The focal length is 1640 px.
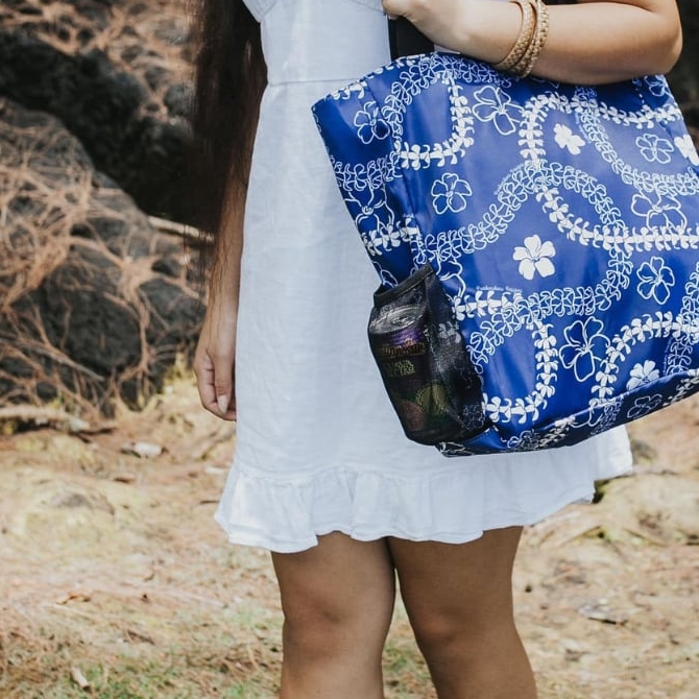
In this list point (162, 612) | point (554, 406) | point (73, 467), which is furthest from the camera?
point (73, 467)

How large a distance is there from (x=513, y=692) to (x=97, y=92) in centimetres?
350

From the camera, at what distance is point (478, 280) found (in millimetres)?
1847

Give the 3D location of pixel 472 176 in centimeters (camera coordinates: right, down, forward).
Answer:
(14, -20, 186)

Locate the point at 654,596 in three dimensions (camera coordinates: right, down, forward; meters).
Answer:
(0.70, 0.57, 3.79)

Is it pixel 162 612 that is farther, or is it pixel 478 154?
pixel 162 612

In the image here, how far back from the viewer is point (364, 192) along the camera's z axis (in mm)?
1910

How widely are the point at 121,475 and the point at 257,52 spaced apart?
210 centimetres

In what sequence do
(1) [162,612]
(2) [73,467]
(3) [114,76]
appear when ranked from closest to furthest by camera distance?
(1) [162,612], (2) [73,467], (3) [114,76]

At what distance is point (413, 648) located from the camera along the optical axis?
3456 millimetres

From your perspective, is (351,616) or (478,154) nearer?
(478,154)

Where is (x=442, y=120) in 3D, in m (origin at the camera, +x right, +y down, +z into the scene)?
(0.11, -0.26, 1.88)

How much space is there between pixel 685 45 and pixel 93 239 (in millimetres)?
2964

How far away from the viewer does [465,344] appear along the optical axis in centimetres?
184

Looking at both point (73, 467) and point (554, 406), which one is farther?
point (73, 467)

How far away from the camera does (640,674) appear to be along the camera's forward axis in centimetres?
342

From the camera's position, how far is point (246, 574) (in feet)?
12.2

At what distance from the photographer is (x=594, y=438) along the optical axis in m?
2.29

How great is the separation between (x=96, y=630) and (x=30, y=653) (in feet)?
0.54

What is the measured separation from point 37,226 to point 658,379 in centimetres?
321

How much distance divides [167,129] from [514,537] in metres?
3.28

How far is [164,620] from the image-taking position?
3.47 metres

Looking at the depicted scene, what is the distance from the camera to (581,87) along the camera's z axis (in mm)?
2024
